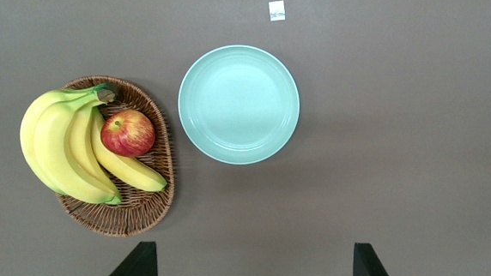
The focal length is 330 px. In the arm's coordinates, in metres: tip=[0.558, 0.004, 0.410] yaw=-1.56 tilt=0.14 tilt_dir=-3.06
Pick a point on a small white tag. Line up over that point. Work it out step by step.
Small white tag: pixel (276, 10)
Where the gripper would land: (268, 105)
Offset right in the image: about 0.016 m
Offset up in the image: about 0.155 m
Image right, in the arm's axes = (cos(yaw), sin(yaw)) = (cos(-1.56), sin(-1.56)) = (0.011, -1.000)
Image up, in the arm's axes = (-sin(yaw), cos(yaw)) = (1.000, 0.011)
Move = offset right * image right + offset up * image up = 0.016 * (0.011, -1.000) + 0.155 * (1.000, 0.011) = (0.155, -0.014) m
Goal = tip + move = (0.558, 0.004) + (0.155, -0.014) = (0.713, -0.010) m
Distance to move = sqrt(0.155^2 + (-0.014)^2) = 0.156 m
Already lined up (within 0.02 m)? 0.156 >= 0.02, so no
